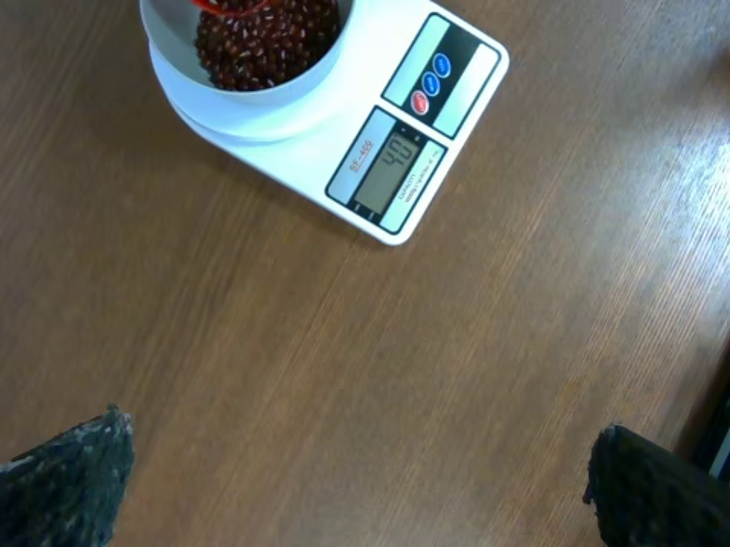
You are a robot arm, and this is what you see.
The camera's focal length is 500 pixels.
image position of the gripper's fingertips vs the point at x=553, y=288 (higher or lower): lower
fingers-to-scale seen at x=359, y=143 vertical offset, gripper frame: up by 0.7 centimetres
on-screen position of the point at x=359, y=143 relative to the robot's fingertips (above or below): above
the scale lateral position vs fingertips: left by 0.6 centimetres
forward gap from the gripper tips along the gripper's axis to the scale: 25.5 centimetres
